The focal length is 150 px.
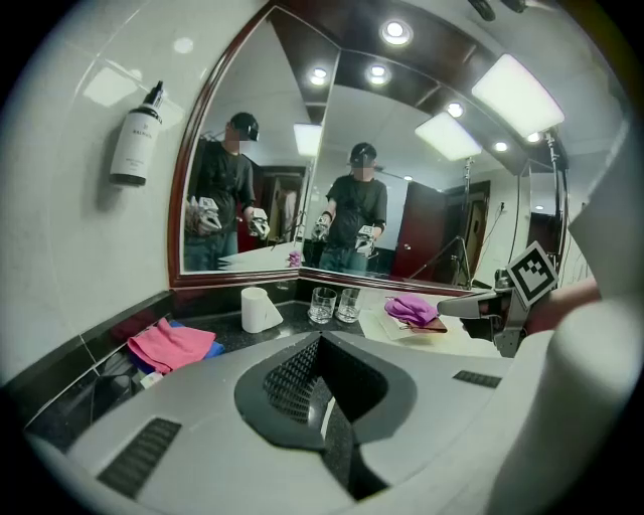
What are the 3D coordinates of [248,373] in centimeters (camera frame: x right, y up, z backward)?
(-2.9, -4.9, -4.9)

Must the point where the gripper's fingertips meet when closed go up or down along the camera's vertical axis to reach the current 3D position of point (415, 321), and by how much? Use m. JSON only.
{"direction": "down", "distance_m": 0.156}

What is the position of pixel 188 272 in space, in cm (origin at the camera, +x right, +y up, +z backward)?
(-32.0, -4.5, -30.4)

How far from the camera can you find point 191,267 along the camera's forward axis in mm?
308

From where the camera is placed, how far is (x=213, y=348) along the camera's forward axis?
247 mm

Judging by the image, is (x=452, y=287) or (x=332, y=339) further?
(x=452, y=287)

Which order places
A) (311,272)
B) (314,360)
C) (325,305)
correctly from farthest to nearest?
(311,272) → (325,305) → (314,360)

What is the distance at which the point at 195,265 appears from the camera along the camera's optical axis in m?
0.315

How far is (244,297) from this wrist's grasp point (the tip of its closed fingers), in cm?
29.2

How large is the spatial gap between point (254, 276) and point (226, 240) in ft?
0.417

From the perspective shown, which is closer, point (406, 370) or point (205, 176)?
point (406, 370)

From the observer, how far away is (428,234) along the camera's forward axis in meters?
1.815

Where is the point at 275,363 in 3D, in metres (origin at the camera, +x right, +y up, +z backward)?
(-0.020, -0.051, -0.060)

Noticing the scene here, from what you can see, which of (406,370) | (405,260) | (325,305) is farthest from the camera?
(405,260)

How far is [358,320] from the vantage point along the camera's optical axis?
494mm

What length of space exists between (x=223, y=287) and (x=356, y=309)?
0.407m

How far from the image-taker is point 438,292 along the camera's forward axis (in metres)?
0.554

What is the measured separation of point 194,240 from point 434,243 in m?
2.467

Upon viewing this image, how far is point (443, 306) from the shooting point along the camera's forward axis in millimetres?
202

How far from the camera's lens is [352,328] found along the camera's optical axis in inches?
17.46

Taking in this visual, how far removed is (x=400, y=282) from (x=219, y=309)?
642mm

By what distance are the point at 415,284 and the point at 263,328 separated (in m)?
0.586

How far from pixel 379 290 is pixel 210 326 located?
0.558 m

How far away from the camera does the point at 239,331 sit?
1.112 ft

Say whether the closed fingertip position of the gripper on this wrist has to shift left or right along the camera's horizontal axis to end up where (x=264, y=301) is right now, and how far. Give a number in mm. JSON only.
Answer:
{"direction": "left", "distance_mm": 144}

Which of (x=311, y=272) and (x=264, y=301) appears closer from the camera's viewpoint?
(x=264, y=301)

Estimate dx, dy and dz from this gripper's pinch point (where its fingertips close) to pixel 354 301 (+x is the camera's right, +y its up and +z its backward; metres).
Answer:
(0.107, -0.098, -0.351)
